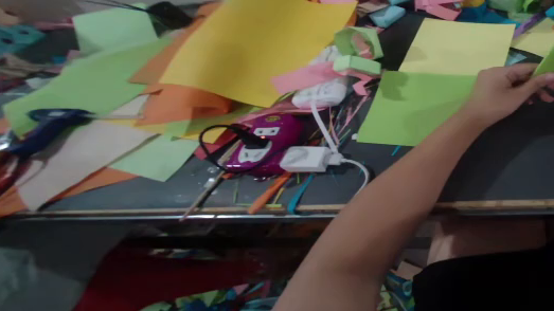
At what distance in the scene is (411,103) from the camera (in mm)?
426

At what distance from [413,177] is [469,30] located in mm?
316

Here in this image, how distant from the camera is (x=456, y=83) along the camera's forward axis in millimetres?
403

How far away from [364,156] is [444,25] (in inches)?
11.32

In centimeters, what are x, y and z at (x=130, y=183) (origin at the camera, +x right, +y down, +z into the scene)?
(-17.2, 4.2, 61.7)

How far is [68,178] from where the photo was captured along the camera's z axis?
27.03 inches

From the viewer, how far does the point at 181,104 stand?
2.044 ft

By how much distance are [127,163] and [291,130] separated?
267 millimetres

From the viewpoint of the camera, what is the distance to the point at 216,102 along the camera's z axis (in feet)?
1.918

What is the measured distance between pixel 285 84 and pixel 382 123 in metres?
0.164

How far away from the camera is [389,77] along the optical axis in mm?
464

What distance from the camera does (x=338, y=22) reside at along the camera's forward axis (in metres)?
0.559

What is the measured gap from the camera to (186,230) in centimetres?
141.1

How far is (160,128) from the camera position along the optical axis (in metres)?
0.660

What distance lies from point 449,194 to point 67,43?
1.023 metres

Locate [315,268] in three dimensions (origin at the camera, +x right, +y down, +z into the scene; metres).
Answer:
(0.032, 0.119, 0.311)

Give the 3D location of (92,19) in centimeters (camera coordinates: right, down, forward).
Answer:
(-34.7, -37.9, 90.9)
